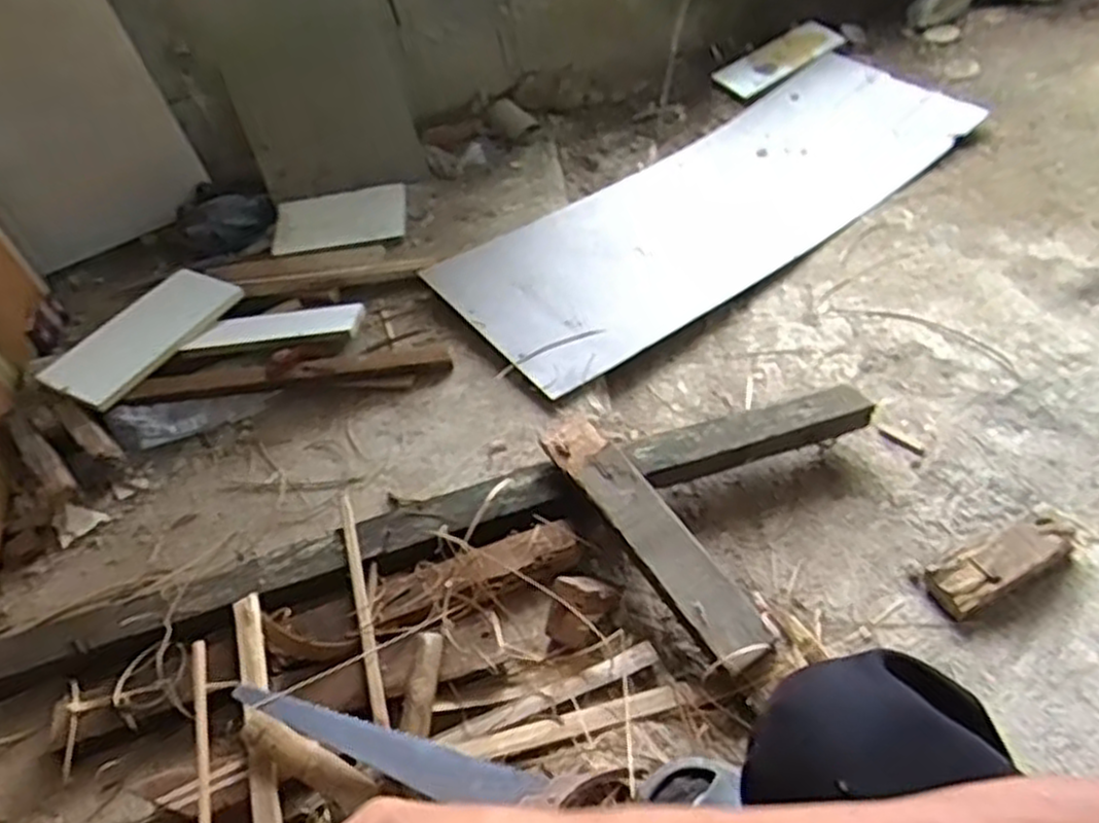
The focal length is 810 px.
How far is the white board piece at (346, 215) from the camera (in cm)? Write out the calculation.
Opposite edges: (275, 229), (406, 209)
Physical size ≈ 24.2 cm
Size in pixels = √((406 − 275)² + (229 − 209)²) = 133 px
Distance = focal length × physical size ÷ size in pixels = 810 × 24.2 ÷ 133 = 147.4 cm
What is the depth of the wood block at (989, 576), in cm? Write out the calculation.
Opposite edges: (934, 600), (1067, 523)
Physical size ≈ 17.4 cm
Size in pixels = √((1067 − 934)² + (600 − 523)²) = 154 px
Distance = focal length × physical size ÷ size in pixels = 810 × 17.4 ÷ 154 = 91.5 cm
